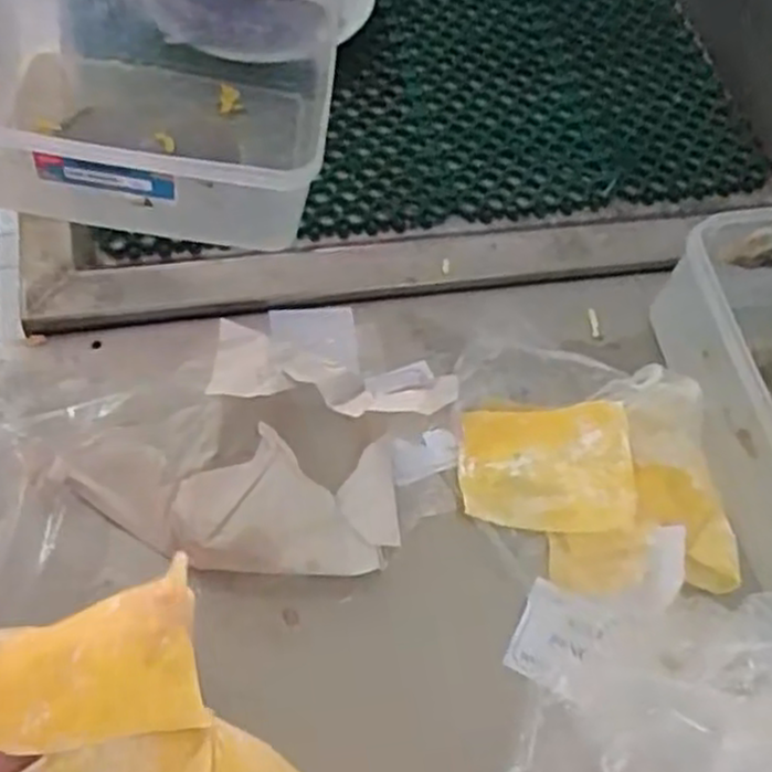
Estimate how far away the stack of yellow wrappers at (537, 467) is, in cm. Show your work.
Edge pixels: (457, 467), (634, 467)
Real span ≈ 12.5 cm
Span in the image = 634 - 457 = 177 px
Focal length ≈ 830 px
Depth = focal length * real span / span in the image = 830 * 12.5 / 177 = 58.6 cm
